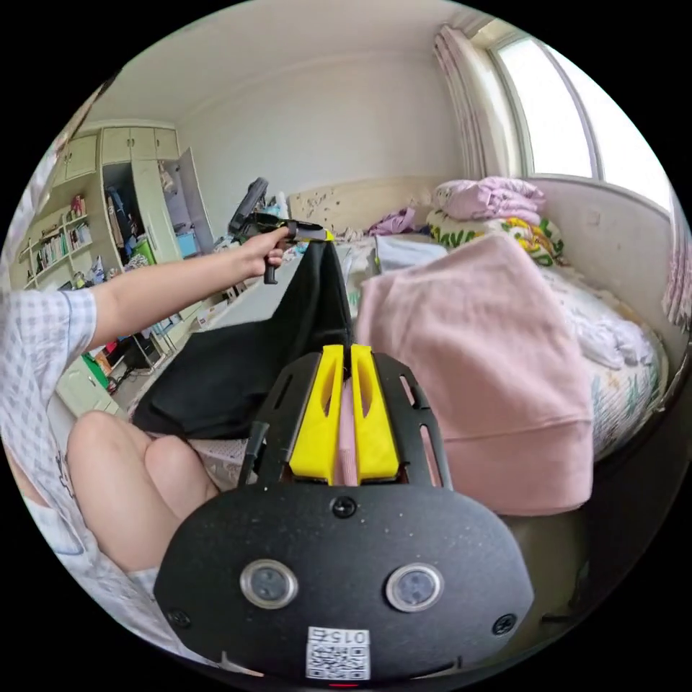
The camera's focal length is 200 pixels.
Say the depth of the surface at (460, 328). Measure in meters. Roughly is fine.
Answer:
0.20 meters
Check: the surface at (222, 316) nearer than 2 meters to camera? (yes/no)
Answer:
yes
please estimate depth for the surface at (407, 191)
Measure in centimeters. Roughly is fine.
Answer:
166 centimeters
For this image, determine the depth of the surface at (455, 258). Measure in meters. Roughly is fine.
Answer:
0.26 meters
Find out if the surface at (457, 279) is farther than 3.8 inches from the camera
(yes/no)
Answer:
yes
